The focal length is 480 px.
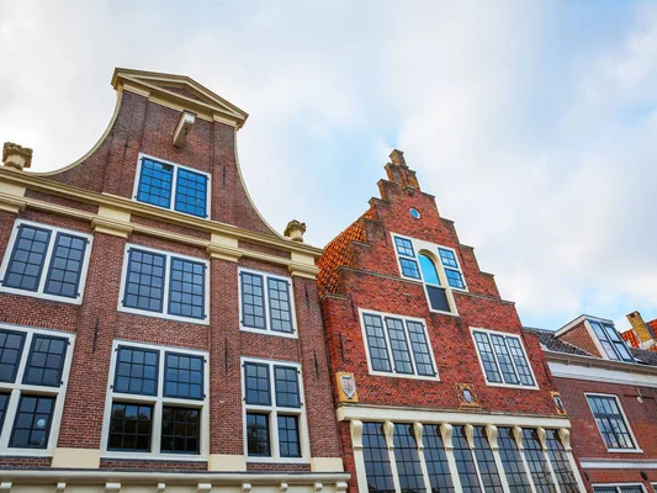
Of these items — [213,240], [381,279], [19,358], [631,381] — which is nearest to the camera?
[19,358]

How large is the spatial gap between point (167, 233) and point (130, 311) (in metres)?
2.64

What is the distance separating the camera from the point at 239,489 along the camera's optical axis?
1110 cm

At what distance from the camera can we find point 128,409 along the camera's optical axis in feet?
35.9

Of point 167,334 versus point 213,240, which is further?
point 213,240

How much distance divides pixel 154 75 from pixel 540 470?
19184 mm

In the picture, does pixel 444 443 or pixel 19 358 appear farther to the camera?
pixel 444 443

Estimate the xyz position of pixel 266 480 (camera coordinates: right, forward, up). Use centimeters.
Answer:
(-147, 1144, -559)

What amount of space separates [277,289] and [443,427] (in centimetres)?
686

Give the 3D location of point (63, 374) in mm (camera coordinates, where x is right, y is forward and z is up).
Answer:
(-5844, 10452, -2814)

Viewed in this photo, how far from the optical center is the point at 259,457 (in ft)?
39.2

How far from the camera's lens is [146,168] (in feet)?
48.9

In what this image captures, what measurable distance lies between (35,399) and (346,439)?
7.89 m

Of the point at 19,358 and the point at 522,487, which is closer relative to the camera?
the point at 19,358

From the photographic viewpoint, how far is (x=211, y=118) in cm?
1769

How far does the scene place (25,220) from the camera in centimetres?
1191

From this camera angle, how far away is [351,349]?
49.7 feet

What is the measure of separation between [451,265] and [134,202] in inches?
514

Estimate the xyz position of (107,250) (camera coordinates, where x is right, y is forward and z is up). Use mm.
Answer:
(-5843, 12578, -115)

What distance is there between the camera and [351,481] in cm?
1282

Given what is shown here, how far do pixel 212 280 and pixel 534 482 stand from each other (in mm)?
12619

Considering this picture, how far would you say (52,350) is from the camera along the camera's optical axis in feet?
34.8

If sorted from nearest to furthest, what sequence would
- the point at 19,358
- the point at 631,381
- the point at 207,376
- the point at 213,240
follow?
the point at 19,358 < the point at 207,376 < the point at 213,240 < the point at 631,381
